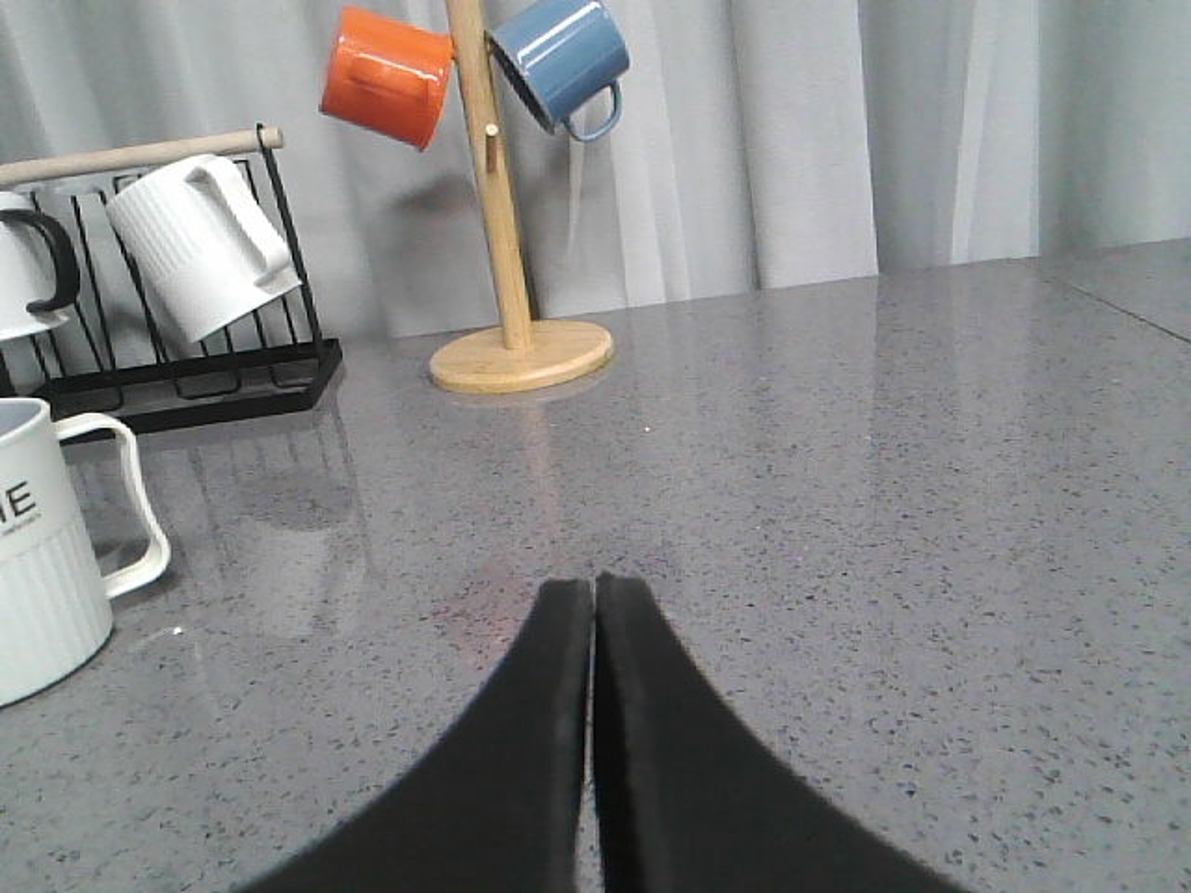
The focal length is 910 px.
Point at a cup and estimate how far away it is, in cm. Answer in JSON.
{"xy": [47, 549], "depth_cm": 33.2}
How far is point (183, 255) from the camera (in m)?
0.581
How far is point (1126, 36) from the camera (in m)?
0.658
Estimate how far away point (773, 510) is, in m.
0.399
